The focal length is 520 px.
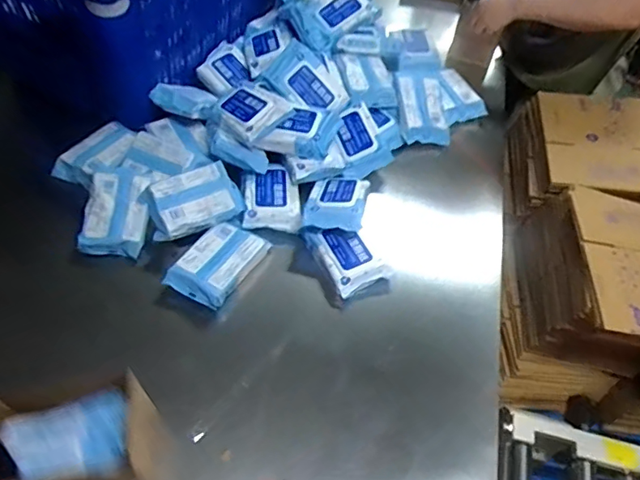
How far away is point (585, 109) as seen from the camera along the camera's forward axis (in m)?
1.08

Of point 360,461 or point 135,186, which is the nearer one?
point 360,461

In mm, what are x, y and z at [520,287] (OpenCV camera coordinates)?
(395, 93, 1025)

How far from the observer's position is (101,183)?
38.32 inches

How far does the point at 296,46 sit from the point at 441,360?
680mm

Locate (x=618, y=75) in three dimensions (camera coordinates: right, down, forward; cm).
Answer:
(72.8, -40.0, 126.9)

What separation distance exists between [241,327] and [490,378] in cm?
41.9

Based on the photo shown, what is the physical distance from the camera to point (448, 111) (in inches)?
44.90

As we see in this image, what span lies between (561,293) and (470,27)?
26.85 inches

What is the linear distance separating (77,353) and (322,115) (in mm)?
695

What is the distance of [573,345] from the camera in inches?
35.10

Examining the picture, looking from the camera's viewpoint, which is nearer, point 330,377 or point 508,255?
point 330,377

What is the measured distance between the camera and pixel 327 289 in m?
0.95

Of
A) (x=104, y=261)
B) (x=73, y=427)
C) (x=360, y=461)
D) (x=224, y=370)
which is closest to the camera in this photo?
(x=73, y=427)

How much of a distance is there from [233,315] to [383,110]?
21.60 inches

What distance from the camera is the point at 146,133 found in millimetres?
1039

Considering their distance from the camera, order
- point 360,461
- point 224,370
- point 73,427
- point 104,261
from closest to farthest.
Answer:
point 73,427
point 360,461
point 224,370
point 104,261

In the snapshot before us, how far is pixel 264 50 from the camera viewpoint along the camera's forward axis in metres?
1.15

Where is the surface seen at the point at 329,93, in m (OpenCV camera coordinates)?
(0.020, -0.307, 1.094)

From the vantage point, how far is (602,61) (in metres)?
1.19

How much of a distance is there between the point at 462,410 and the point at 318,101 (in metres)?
0.67

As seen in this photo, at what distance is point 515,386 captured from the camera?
98.5 centimetres

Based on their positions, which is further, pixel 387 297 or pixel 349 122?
pixel 349 122
